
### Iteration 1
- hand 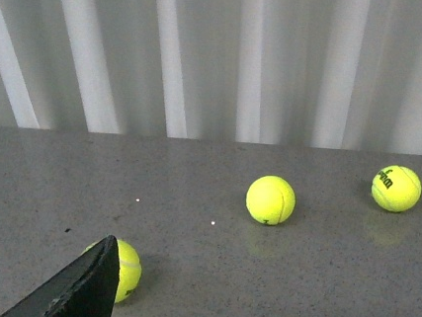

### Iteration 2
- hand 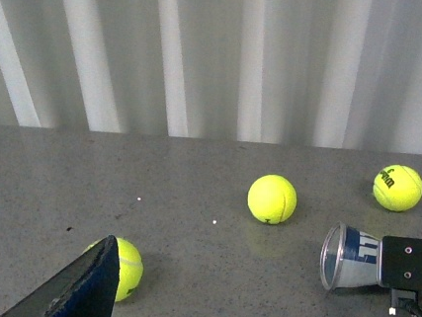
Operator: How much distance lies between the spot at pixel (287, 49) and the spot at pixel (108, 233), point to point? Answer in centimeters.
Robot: 40.9
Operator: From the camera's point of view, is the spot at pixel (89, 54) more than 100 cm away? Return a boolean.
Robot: false
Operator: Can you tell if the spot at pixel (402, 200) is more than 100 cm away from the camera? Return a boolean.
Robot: false
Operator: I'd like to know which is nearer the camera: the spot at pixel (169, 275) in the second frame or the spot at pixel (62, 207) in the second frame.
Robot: spot at pixel (169, 275) in the second frame
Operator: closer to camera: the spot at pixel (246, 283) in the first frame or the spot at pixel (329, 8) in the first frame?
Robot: spot at pixel (246, 283) in the first frame
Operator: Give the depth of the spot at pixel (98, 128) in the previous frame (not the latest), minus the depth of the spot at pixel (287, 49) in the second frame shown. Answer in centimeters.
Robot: 12.5
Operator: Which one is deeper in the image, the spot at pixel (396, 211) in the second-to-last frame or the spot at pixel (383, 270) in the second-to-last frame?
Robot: spot at pixel (396, 211) in the second-to-last frame
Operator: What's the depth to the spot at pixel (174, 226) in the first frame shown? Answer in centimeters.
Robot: 53.7
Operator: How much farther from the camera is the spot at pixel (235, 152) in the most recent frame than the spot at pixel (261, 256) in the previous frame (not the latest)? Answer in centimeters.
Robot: 23.3
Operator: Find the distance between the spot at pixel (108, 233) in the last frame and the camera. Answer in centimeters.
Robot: 52.3
